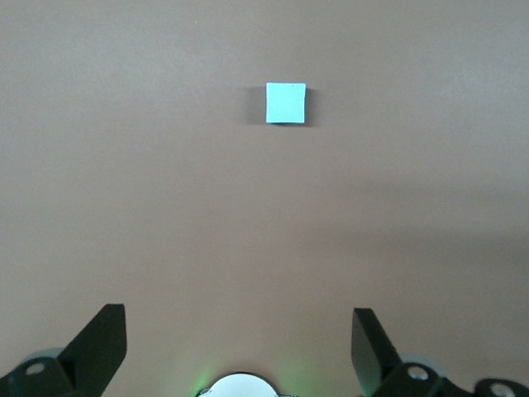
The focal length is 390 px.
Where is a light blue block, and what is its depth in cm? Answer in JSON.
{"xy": [285, 96], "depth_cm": 58.8}
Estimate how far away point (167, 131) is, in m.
0.660
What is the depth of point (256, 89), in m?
0.643
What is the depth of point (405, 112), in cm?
64.2
